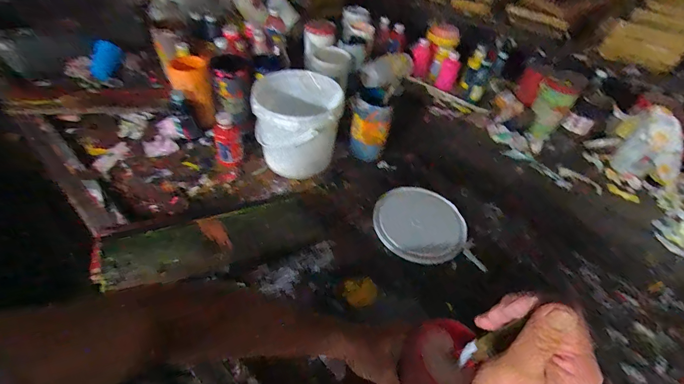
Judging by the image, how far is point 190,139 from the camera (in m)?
0.85

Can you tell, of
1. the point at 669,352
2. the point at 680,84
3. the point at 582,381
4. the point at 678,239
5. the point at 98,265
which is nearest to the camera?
the point at 582,381

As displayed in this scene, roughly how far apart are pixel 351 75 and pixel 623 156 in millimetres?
784

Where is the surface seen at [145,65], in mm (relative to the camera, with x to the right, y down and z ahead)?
(-658, -423, 1115)

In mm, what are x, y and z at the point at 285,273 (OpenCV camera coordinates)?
(-108, 154, 629)

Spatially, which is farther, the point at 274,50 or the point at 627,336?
the point at 274,50

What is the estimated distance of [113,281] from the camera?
530 mm

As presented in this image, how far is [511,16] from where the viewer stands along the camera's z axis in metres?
1.50

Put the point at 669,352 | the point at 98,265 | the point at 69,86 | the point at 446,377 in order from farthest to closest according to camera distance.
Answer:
1. the point at 69,86
2. the point at 669,352
3. the point at 98,265
4. the point at 446,377

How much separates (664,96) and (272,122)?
1.48 meters

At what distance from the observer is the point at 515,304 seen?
0.28 meters

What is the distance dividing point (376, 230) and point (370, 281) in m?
0.11

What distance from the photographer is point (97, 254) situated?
0.55m

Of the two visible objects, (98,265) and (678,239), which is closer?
(98,265)

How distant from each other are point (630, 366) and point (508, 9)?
1.45 meters

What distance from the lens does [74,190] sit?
747 mm

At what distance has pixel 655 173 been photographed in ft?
2.78

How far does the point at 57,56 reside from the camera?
37.88 inches

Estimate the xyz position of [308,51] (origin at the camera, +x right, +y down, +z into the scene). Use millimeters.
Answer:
(-98, -416, 988)

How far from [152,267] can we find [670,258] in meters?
1.06

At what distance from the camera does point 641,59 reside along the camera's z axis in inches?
48.92

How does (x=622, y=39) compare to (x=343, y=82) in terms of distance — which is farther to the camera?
(x=622, y=39)

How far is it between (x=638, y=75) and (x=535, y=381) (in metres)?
1.55
